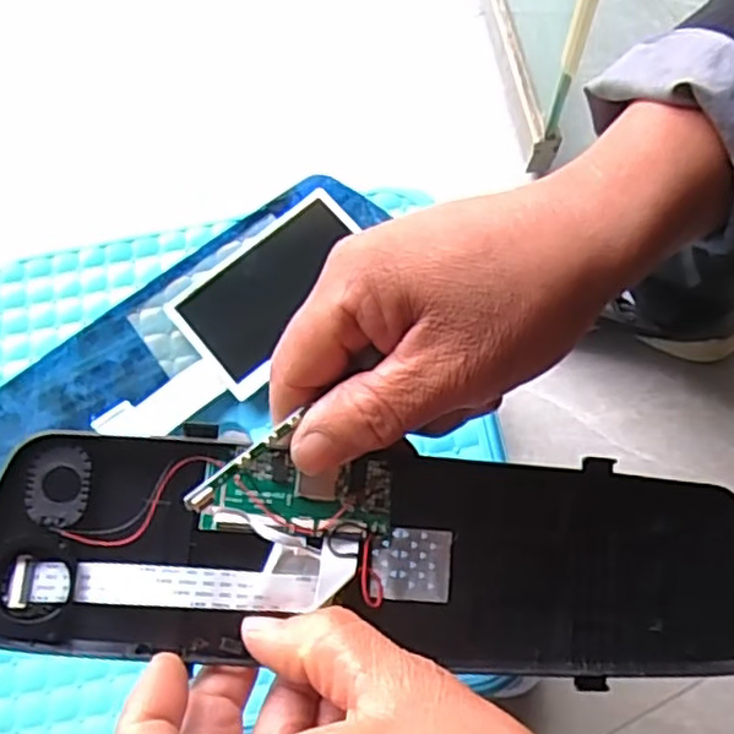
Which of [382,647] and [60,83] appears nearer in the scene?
[382,647]

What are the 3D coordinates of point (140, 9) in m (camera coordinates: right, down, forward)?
(-0.396, -0.625, 1.313)

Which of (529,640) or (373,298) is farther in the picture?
(529,640)

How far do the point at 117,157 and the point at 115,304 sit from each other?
4.056 ft

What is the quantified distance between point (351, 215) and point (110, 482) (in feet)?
0.670

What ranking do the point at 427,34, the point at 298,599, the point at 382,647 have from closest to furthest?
the point at 382,647 → the point at 298,599 → the point at 427,34

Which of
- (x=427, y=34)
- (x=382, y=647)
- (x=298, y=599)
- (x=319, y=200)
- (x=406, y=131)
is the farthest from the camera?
(x=406, y=131)

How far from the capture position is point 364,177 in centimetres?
152.3

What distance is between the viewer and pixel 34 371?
0.383 metres

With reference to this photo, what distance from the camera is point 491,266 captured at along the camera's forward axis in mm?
237

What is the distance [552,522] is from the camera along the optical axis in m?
0.285

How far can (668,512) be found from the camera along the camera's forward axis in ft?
0.954

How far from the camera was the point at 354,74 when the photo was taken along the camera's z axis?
1.426 metres

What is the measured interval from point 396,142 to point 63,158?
0.664 m

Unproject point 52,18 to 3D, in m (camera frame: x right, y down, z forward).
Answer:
(-0.550, -0.608, 1.310)

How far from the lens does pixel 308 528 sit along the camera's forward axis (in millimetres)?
265

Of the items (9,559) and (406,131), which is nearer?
(9,559)

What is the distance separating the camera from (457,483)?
280mm

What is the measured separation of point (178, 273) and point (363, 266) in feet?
0.607

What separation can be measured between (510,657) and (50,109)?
55.51 inches

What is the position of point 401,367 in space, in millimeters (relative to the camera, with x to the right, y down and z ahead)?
(11, 0, 245)

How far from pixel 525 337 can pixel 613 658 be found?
134 millimetres

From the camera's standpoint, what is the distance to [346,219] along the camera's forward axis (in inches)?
15.70
